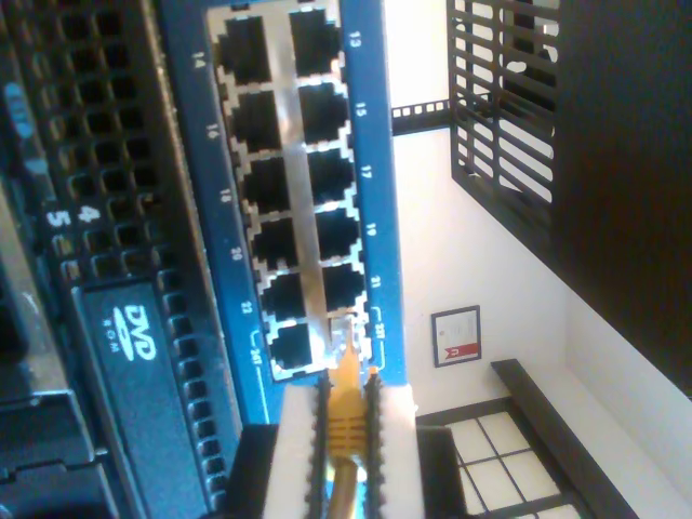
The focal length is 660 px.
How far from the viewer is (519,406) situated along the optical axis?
5.434m

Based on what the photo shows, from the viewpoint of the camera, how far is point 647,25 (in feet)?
0.968

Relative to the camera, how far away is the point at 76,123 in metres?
0.118

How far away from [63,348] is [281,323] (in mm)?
48

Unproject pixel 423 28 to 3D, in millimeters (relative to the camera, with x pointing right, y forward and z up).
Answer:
(305, 2907, 1003)

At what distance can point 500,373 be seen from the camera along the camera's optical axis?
18.680 feet

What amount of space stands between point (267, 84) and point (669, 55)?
0.220m

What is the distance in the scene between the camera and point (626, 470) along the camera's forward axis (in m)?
4.451

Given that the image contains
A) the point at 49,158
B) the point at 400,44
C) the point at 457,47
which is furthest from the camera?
the point at 400,44

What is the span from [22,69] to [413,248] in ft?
15.348

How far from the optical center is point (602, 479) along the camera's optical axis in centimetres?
450.8

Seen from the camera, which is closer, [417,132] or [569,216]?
[569,216]

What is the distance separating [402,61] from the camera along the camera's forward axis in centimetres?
297.4

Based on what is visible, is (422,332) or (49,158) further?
(422,332)

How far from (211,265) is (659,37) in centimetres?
23.8

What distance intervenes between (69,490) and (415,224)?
14.901 feet

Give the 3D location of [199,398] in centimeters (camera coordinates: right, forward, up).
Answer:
(-3.5, 14.8, -3.2)

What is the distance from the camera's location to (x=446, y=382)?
5.669 m

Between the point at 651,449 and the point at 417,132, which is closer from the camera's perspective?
the point at 417,132

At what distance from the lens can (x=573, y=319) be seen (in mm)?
5282

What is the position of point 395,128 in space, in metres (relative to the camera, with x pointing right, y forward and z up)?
(0.057, 0.910, 0.178)

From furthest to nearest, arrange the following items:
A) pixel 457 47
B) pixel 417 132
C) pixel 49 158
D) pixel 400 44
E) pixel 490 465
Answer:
pixel 490 465 > pixel 400 44 > pixel 417 132 > pixel 457 47 > pixel 49 158

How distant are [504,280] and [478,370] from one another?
0.954 metres
